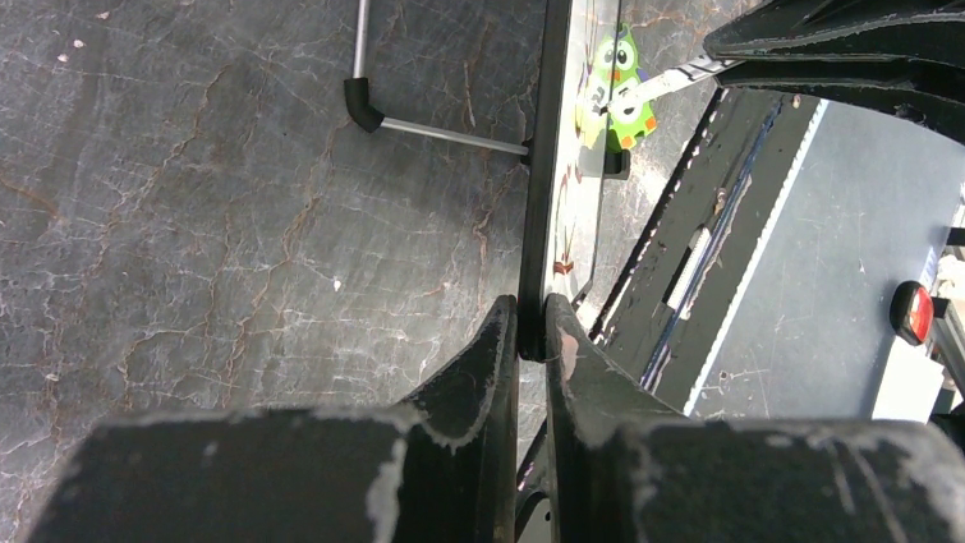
- How much approach distance remains between the fingertips and the metal stand leg at (366, 115)?
a) 81 mm
b) 51 mm
c) 130 mm
d) 209 mm
- c)
- Is the metal stand leg at (366, 115) right of the gripper or left of it?
a) left
b) right
- a)
